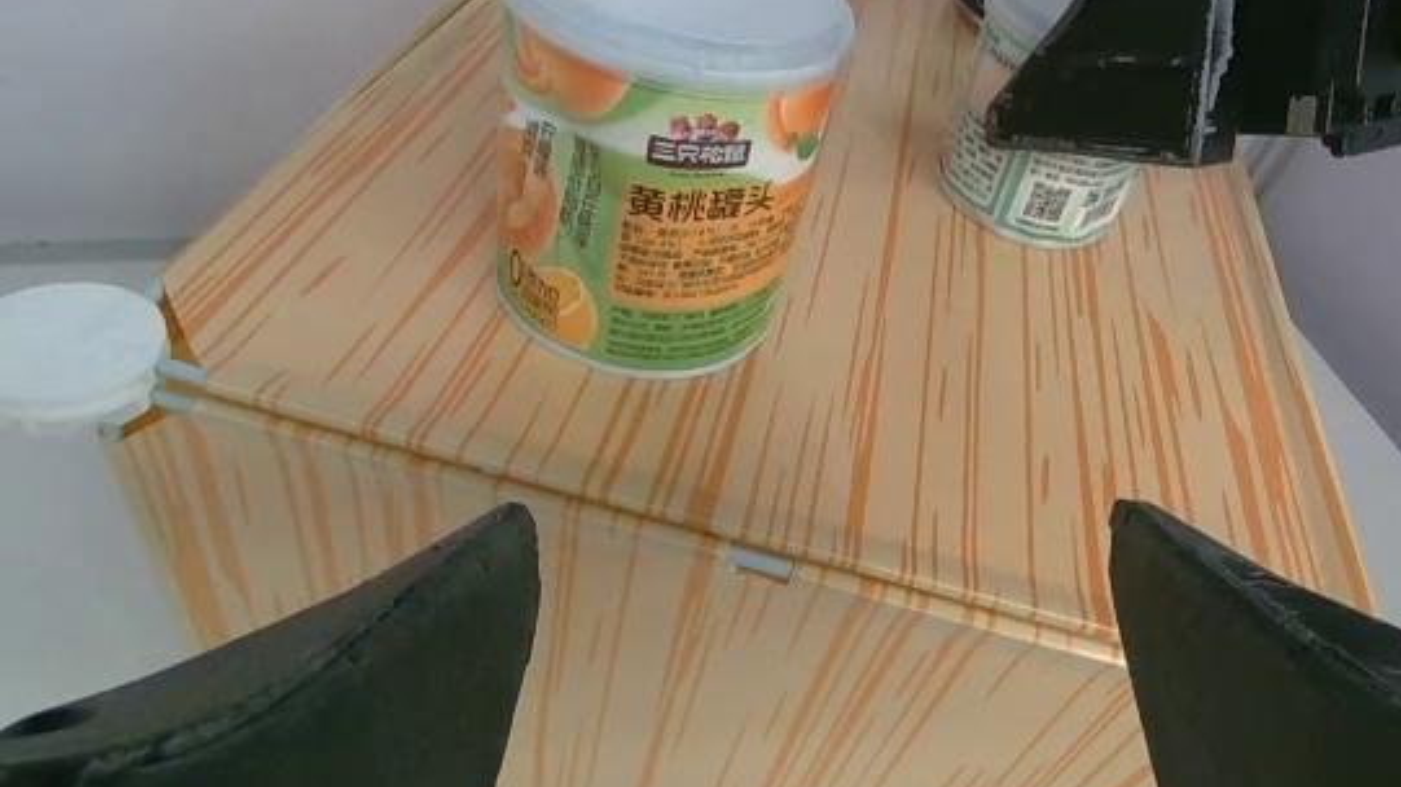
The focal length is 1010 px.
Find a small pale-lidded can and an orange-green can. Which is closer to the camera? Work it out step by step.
Small pale-lidded can: at (1026, 195), depth: about 32.2 cm
Orange-green can: at (677, 37), depth: about 19.6 cm
Depths: 19.6 < 32.2
Closer: orange-green can
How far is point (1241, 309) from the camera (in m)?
0.33
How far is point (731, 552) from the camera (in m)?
0.22
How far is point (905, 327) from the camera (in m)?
0.29
